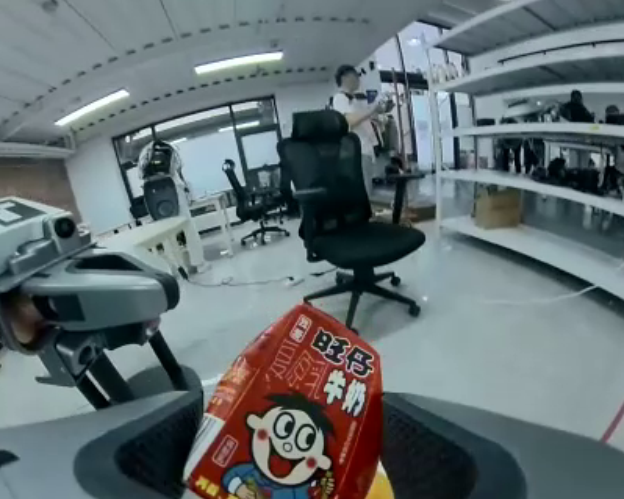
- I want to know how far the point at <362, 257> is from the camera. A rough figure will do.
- The point at <362, 257> sits about 101 cm away.
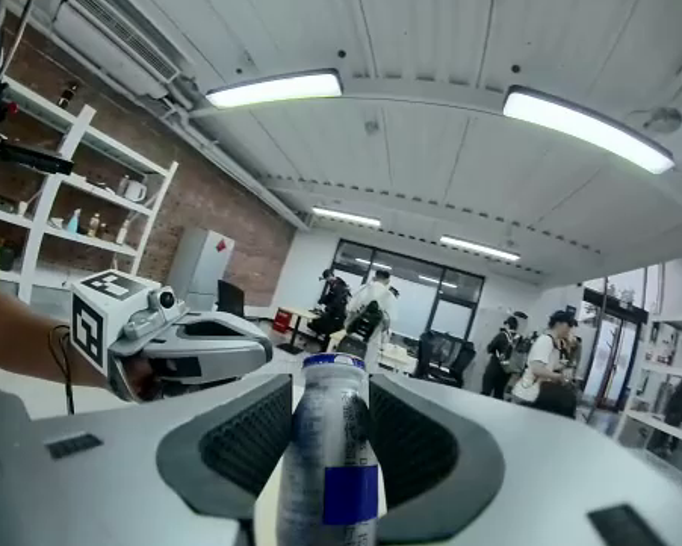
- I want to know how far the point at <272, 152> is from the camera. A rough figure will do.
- The point at <272, 152> sits about 309 cm away.
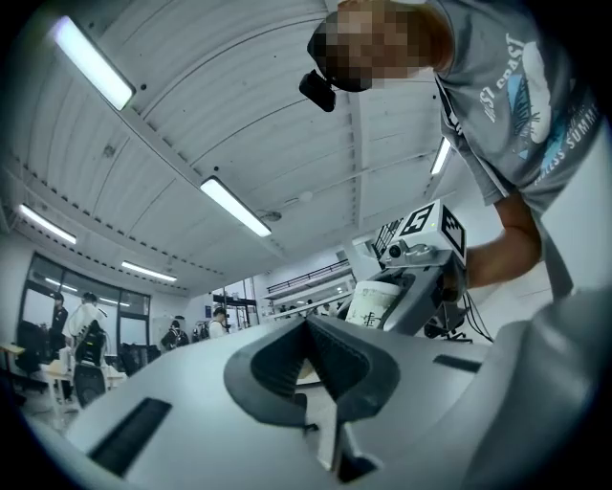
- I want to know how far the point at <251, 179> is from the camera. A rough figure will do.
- The point at <251, 179> sits about 176 cm away.
